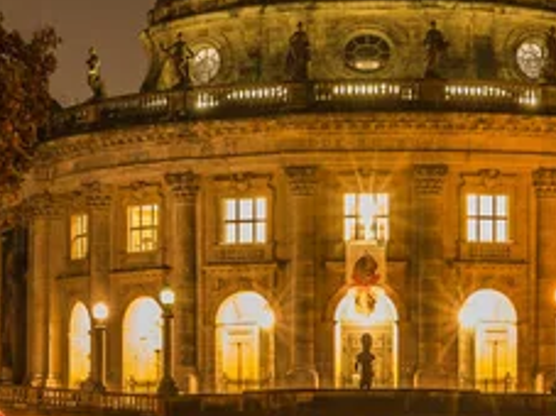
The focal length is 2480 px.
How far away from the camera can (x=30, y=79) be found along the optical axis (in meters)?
37.4

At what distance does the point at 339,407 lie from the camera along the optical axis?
77627 millimetres

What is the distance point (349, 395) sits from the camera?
7779 cm

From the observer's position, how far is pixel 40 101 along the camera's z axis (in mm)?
38043

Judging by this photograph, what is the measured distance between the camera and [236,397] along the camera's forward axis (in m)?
79.2
